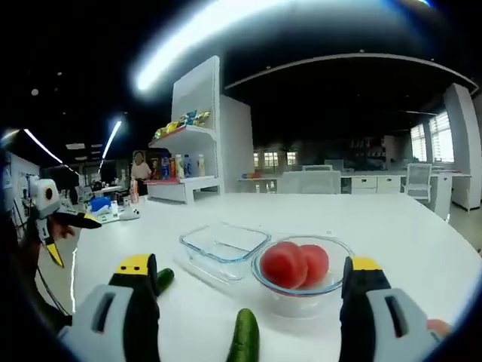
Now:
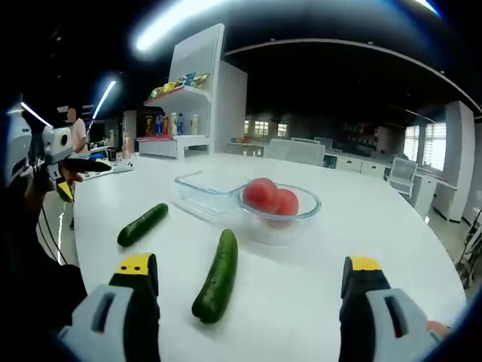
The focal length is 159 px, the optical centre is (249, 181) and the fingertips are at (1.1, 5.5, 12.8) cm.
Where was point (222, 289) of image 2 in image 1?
out of view
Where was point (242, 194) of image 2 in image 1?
[259, 263]
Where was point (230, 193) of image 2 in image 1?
[245, 258]
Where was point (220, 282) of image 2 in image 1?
out of view
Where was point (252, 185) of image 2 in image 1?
[271, 255]
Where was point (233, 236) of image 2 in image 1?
[253, 317]
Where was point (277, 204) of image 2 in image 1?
[303, 272]
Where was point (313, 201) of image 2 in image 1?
[344, 253]
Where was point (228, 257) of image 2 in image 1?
[247, 348]
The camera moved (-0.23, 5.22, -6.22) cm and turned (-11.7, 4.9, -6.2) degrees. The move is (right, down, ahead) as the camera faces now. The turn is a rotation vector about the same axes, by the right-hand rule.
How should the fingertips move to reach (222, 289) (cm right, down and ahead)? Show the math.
In image 1: out of view, so can't triangulate
Estimated depth ≈ 13.9 cm
Right of the camera ≈ -2.9 cm
Down from the camera ≈ 11.5 cm
From the fingertips = (right, down, depth) - fingertips = (-2.9, 11.5, 13.9) - (1.1, 5.5, 12.8) = (-4.0, 6.0, 1.1) cm
Between the fingers? no
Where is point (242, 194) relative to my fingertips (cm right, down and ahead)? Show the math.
In image 1: (259, 263)
Lens distortion: too large to triangulate
Estimated depth ≈ 28.9 cm
Right of the camera = (x - centre x) · depth / focal length = (242 - 249) · 28.9 / 159 = -1.3 cm
Down from the camera = (y - centre y) · depth / focal length = (194 - 181) · 28.9 / 159 = 2.4 cm
From the fingertips = (right, down, depth) - fingertips = (-1.3, 2.4, 28.9) - (1.1, 5.5, 12.8) = (-2.4, -3.1, 16.1) cm
Between the fingers? no
